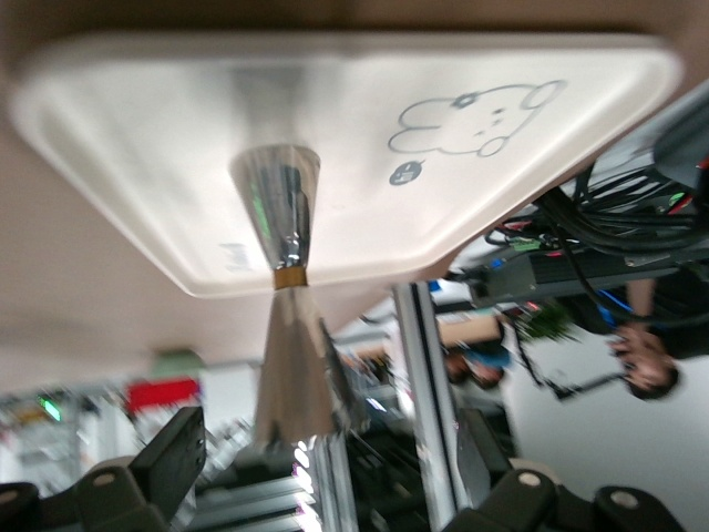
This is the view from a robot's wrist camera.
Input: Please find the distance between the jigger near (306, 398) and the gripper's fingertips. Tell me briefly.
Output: The distance separating the jigger near (306, 398) from the fingertips is 2.4 centimetres.
